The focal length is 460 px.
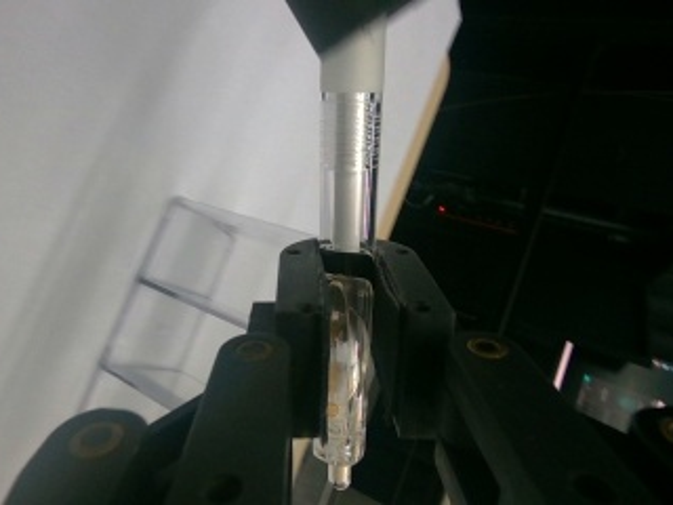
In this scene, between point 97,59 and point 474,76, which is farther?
point 474,76

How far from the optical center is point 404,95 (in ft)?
1.395

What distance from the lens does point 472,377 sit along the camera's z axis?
66 mm

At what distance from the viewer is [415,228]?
5.344 feet

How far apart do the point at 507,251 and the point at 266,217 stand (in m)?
1.352

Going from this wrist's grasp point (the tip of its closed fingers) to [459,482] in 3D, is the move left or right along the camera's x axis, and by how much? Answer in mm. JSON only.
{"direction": "right", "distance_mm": 17}

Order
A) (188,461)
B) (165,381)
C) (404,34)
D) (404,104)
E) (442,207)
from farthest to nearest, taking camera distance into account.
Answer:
(442,207)
(404,104)
(404,34)
(165,381)
(188,461)

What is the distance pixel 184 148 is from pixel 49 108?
0.064 metres

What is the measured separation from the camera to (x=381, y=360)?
0.091 m

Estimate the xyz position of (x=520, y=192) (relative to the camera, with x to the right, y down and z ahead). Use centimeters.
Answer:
(57.2, -18.8, 147.1)

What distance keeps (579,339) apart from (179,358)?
153.2cm

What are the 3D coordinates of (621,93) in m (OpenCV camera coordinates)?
(0.810, -0.454, 1.357)

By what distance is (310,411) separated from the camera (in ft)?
0.267

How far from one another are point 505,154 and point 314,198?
1.266 m

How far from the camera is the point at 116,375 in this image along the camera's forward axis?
0.664 ft

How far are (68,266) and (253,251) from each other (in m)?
0.121

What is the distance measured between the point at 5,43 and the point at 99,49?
3.3 centimetres

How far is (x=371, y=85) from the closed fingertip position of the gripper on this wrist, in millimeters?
45

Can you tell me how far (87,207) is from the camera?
0.172 metres

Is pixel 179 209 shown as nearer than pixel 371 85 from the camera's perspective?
No

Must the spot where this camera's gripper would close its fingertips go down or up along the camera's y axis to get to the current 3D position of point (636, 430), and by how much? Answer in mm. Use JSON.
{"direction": "down", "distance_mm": 17}

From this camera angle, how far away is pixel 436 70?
47.7 centimetres

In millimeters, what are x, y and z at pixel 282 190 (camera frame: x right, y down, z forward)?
(-35, -39, 289)

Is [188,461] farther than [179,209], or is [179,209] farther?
[179,209]

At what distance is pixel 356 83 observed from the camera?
0.300 ft

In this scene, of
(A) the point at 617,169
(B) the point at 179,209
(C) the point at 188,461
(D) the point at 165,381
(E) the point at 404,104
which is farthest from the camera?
(A) the point at 617,169

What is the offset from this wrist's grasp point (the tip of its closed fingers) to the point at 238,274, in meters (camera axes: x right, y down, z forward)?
(-0.060, 0.007, 0.159)
